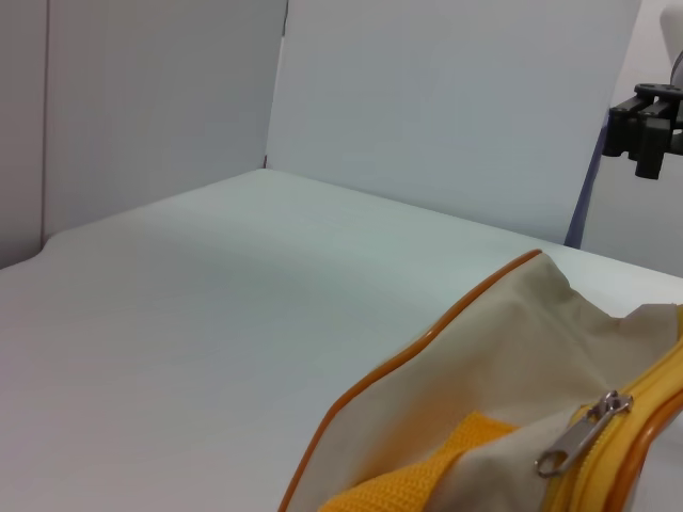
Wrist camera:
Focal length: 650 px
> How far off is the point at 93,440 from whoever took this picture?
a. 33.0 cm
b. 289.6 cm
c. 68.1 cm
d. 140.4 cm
a
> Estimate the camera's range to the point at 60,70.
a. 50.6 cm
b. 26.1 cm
a
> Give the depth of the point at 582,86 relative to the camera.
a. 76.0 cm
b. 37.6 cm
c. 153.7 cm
a
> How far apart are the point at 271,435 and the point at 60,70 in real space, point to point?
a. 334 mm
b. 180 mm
a
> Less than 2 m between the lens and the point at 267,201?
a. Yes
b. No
a
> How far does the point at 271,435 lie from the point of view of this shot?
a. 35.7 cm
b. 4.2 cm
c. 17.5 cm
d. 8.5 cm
a
